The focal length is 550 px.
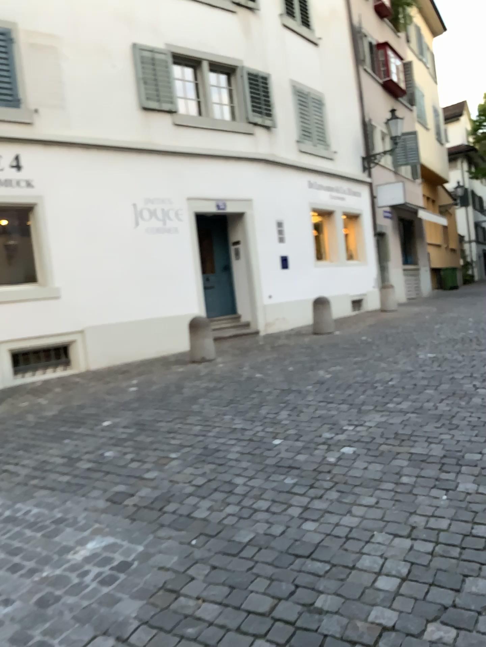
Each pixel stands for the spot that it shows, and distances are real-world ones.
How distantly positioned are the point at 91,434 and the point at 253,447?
1.55 meters

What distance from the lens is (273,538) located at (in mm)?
2639

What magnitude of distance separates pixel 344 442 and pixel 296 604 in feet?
5.89

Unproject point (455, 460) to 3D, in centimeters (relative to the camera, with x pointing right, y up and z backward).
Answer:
(130, -88, -334)

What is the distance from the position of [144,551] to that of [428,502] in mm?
1458

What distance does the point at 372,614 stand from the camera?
6.65 feet

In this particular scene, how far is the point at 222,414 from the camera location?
15.9 feet

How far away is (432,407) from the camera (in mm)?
4426

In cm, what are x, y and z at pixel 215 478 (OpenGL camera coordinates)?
(-17, -102, -346)

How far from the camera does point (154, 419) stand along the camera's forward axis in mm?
4910

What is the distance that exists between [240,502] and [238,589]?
795mm

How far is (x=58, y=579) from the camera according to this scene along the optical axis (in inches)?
99.0

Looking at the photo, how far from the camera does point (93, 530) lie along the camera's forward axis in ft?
9.66

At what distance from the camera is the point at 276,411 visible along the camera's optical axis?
15.6 ft

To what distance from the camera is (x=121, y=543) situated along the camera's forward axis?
2.77 meters

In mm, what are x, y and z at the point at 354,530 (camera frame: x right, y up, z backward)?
(541, -1032, -2631)
